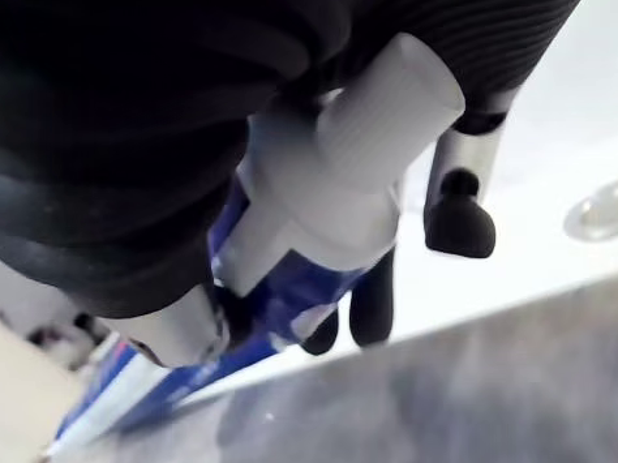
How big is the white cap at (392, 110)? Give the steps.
Real size: about 3.0 cm
Endpoints: (333, 172), (441, 61)
Apparent size = sqrt((441 - 333)^2 + (172 - 61)^2) = 155 px
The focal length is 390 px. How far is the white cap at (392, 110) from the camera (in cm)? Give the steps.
Depth = focal length * real size / apparent size = 390 * 3.0 / 155 = 7.5 cm
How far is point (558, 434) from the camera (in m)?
0.112
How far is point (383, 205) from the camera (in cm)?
9.3
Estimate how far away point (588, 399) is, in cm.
11.8
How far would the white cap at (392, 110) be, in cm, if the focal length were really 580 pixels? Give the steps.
Depth = focal length * real size / apparent size = 580 * 3.0 / 155 = 11.2 cm
